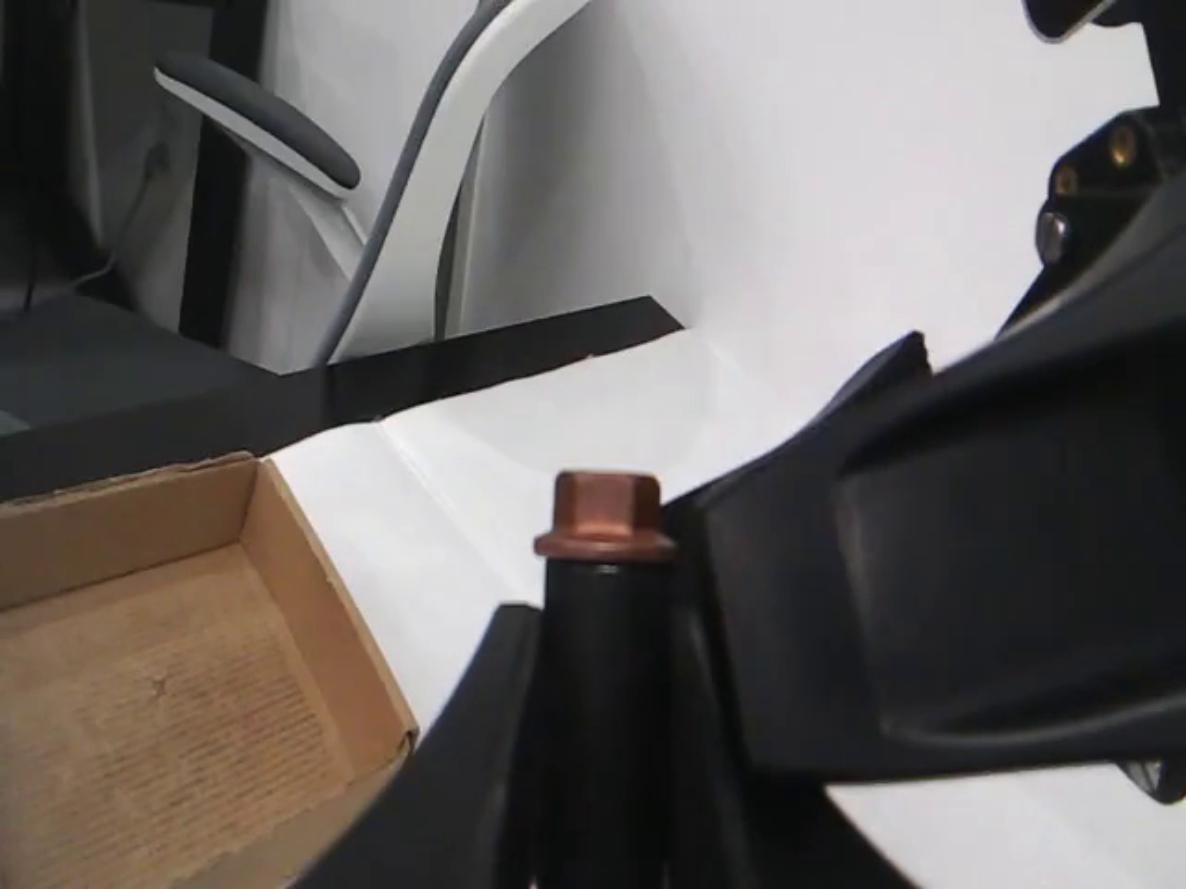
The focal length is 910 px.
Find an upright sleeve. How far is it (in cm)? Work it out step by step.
Position in the image: (603, 697)
Edges: (540, 679), (668, 679)
Apparent span = 668 − 540 = 128 px
Actual span ≈ 1.4 cm
Distance from the camera = focal length × actual span ÷ apparent span = 910 × 1.4 ÷ 128 = 10.0 cm
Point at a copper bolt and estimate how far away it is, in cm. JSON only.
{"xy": [599, 513], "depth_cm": 10.5}
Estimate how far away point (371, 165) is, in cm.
86.5
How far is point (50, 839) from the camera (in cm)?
29.6
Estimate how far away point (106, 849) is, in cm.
29.9
